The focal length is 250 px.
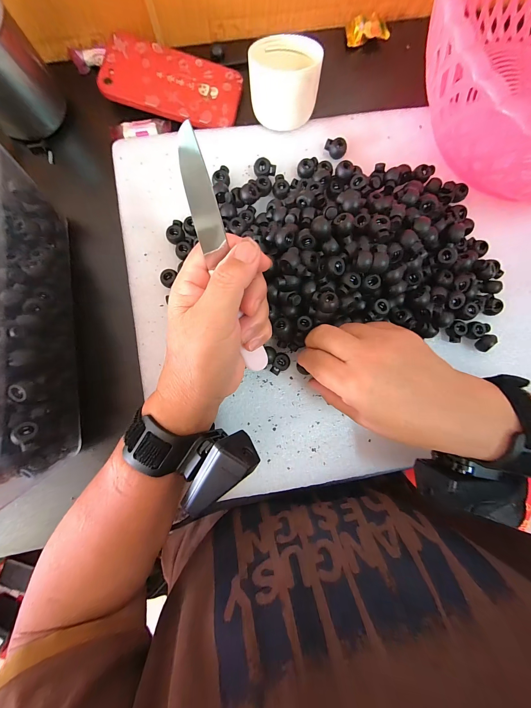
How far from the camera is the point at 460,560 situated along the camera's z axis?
18.6cm

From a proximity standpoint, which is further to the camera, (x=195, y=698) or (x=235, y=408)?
(x=235, y=408)

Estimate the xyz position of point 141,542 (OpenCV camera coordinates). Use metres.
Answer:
(-0.096, 0.145, 0.196)

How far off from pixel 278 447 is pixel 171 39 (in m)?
0.45

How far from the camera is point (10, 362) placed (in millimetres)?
189

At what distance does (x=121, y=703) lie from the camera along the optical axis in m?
0.15

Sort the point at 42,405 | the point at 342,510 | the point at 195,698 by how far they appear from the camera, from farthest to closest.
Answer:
the point at 342,510, the point at 42,405, the point at 195,698

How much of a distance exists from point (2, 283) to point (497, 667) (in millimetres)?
432

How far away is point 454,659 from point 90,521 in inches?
9.79

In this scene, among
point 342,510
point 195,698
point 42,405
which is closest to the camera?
point 195,698

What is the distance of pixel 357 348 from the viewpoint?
18.7 centimetres

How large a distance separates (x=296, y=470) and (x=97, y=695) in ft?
0.59

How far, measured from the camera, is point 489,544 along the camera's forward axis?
0.689 feet

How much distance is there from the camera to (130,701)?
15.1cm

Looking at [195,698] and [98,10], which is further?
[98,10]

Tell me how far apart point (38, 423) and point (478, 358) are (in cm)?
40.5

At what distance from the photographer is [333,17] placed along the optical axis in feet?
0.93

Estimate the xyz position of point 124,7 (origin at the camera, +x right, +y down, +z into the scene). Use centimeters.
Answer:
(-13.9, -34.0, 24.9)

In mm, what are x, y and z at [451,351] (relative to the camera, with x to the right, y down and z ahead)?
(193, -3, 265)

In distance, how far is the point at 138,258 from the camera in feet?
0.84

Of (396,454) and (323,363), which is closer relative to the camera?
(323,363)

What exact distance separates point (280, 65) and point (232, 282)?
0.23m

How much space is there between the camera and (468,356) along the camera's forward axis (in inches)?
10.42
